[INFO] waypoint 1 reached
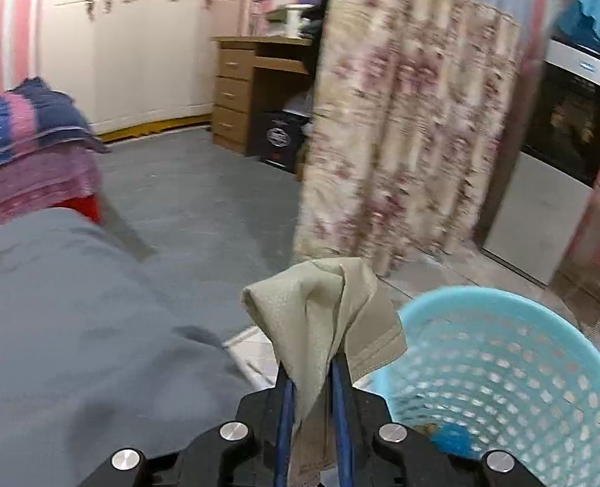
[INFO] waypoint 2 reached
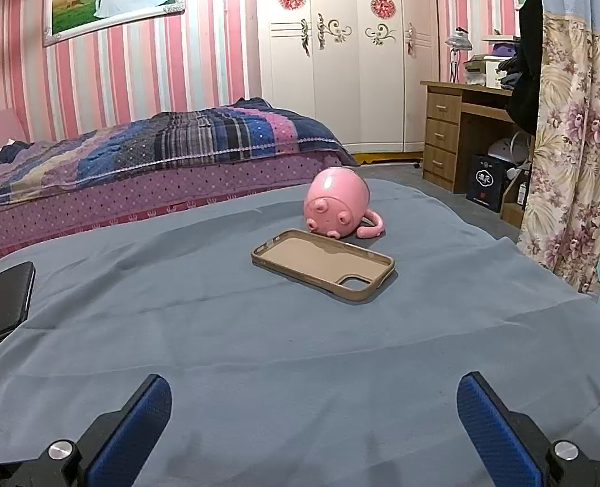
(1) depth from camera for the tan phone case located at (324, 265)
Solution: Roughly 367 millimeters
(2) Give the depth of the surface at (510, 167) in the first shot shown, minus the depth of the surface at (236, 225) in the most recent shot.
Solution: 838 millimeters
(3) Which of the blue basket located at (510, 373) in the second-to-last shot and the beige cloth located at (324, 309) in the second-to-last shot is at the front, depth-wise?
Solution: The beige cloth
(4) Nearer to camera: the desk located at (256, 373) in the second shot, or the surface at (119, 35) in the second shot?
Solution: The desk located at (256, 373) in the second shot
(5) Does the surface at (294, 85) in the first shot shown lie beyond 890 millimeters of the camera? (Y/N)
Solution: Y
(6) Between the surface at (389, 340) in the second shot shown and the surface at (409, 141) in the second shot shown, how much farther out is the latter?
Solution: Roughly 2655 millimeters
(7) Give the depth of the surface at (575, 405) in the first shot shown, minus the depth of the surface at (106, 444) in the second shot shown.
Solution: 179 millimeters
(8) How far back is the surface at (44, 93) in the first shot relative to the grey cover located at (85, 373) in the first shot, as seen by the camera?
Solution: Roughly 957 millimeters
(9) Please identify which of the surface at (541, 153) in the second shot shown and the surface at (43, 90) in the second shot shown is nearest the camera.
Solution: The surface at (541, 153) in the second shot shown
